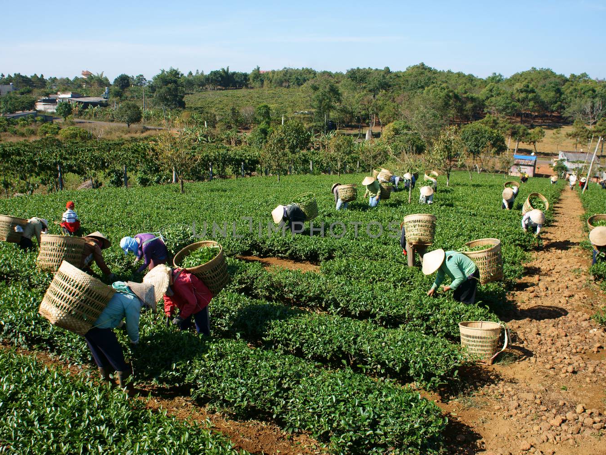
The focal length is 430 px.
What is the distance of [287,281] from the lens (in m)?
8.03

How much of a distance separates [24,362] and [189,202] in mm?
11697

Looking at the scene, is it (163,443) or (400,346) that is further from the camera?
(400,346)

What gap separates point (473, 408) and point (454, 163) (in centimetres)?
2095

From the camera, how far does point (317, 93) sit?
63.0 metres

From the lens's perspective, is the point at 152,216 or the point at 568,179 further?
the point at 568,179

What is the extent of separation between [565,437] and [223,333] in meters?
4.62

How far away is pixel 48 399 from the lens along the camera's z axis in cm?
441

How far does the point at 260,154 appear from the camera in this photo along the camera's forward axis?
2797 centimetres

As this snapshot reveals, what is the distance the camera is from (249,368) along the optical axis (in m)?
5.06

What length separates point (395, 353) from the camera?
5.69m

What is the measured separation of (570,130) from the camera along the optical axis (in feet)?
214

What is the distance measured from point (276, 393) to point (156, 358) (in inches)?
63.5

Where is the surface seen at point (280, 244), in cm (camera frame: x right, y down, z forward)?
(-57, 43, 1069)

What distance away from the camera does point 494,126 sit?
58.9m

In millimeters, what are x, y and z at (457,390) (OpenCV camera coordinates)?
(2031, 2137, 5712)

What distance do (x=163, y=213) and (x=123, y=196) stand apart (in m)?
4.97

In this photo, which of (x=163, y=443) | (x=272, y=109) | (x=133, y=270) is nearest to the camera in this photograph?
(x=163, y=443)

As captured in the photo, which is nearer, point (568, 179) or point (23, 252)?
point (23, 252)

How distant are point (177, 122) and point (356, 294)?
15.3 metres

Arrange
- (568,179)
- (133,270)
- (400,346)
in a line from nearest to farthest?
(400,346) < (133,270) < (568,179)

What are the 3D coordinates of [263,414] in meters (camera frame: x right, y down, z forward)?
(-0.46, 2.18, 5.02)

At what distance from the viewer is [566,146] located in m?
59.2
